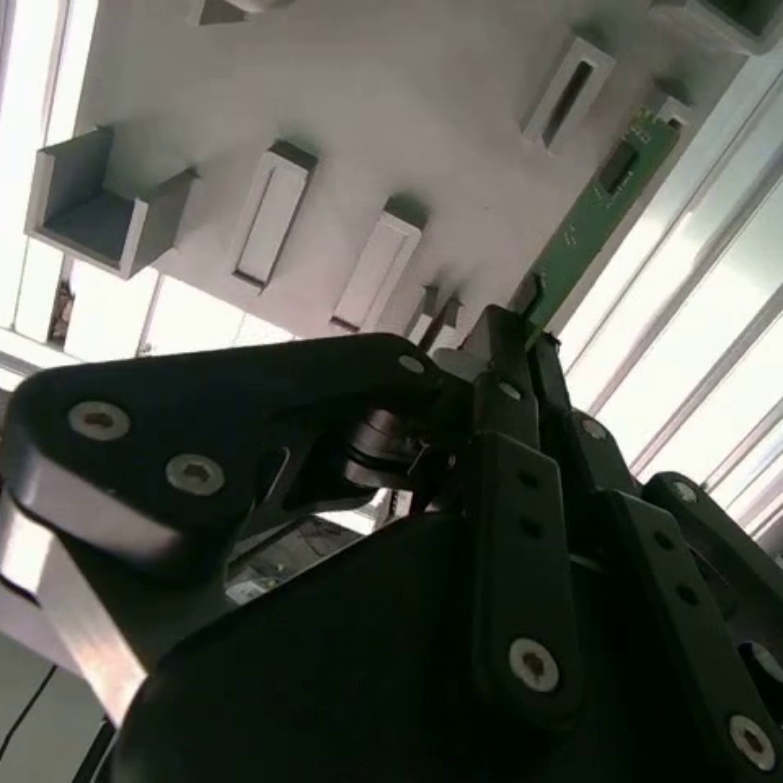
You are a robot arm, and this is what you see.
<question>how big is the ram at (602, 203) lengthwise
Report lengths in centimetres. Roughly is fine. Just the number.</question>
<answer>5</answer>
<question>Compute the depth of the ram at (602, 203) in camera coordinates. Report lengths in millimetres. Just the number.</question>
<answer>156</answer>
